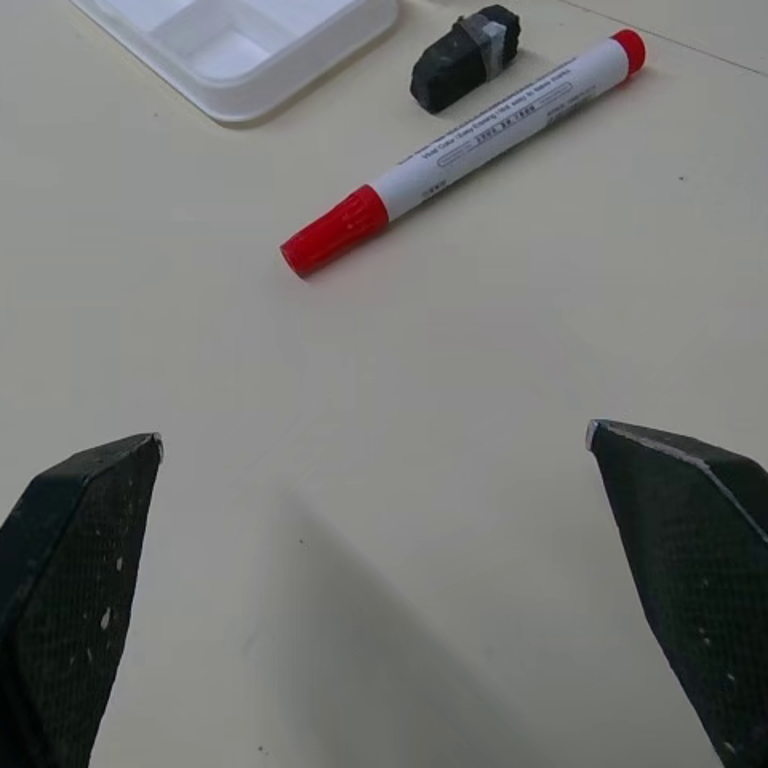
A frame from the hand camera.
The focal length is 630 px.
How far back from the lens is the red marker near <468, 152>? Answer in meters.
approximately 0.194 m
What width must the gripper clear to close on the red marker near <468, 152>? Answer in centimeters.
approximately 1.5 cm
